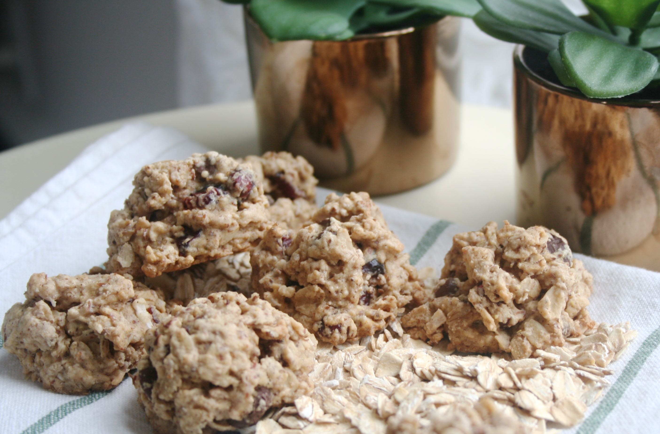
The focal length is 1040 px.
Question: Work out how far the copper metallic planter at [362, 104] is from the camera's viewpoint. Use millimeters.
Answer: Roughly 433 mm.

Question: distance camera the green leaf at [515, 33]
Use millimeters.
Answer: Estimated at 388 mm.

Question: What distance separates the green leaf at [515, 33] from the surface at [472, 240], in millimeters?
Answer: About 84 mm apart.

